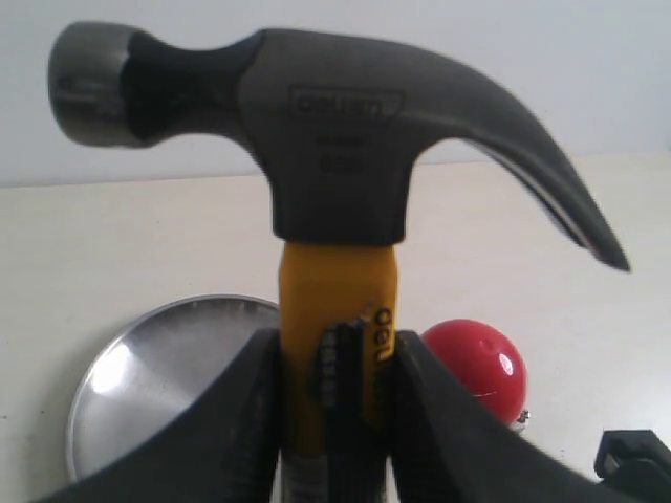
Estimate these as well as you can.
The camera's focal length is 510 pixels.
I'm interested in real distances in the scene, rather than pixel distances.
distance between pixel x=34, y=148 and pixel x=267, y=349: 0.468 meters
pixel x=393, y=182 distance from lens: 0.091 meters
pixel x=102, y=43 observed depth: 0.083 meters
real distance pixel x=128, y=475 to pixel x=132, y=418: 0.334 meters
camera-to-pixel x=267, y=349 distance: 0.102 meters
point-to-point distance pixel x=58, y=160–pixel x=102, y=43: 0.471 meters
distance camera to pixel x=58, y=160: 0.496 meters
